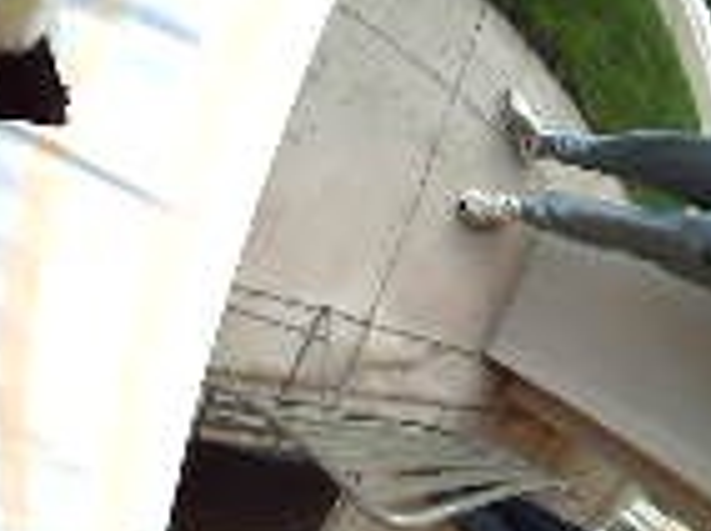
- which of the striped cloth at pixel (57, 212) and pixel (262, 222) does the camera see from farther away
Tell me briefly.
- Pixel (262, 222), by depth.
- From where this photo was taken, how far away is pixel (413, 298)? A rough figure will do. Tell me briefly.
- 1.26 m, roughly.
- Given pixel (22, 508) and pixel (292, 343), return the one farther from the camera. Answer in a sentence.
- That's pixel (292, 343).
- I want to know how far pixel (423, 358) is from the camera. A rough figure will do. Tell me briefly.
- Approximately 1.36 m.
